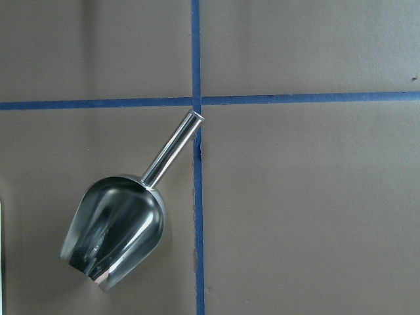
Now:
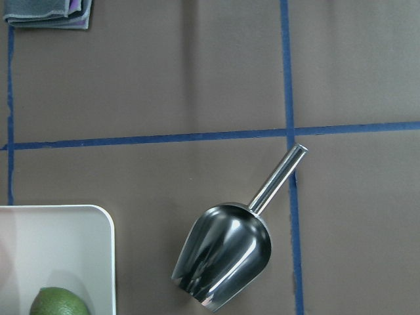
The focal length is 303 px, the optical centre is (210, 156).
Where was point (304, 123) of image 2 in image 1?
[211, 91]
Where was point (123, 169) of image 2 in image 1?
[13, 137]
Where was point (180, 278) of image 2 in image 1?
[70, 256]
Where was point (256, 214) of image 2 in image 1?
[149, 187]
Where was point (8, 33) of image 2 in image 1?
out of view
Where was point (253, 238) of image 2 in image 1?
[148, 213]
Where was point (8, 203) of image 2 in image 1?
out of view
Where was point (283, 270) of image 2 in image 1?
[185, 247]
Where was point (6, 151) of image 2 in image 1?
out of view
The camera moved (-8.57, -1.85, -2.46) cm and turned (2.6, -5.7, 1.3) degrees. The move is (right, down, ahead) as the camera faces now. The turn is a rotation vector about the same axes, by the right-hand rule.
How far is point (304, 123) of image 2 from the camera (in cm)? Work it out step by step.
Same point in image 1: (211, 91)
Lens distortion: small
Corrected for the turn = (211, 91) rotated by (-2.6, 5.7, -1.3) degrees = (240, 105)
Shift in x = 240 − 304 = -64 px
Pixels from centre = 240 − 210 = 30 px
Depth = (focal length × move right − pixels from centre × move ahead) / shift = (303 × (-8.57) − 30 × (-2.46)) / (-64) = (-2596.71 − (-73.8)) / (-64) = -2522.91 / (-64) = 39.4 cm
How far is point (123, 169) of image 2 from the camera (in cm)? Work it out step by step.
Same point in image 1: (13, 137)
Lens distortion: small
Corrected for the turn = (13, 137) rotated by (-2.6, 5.7, -1.3) degrees = (53, 155)
Shift in x = 53 − 123 = -70 px
Pixels from centre = 53 − 210 = -157 px
Depth = (focal length × move right − pixels from centre × move ahead) / shift = (303 × (-8.57) − (-157) × (-2.46)) / (-70) = (-2596.71 − 386.22) / (-70) = -2982.93 / (-70) = 42.6 cm
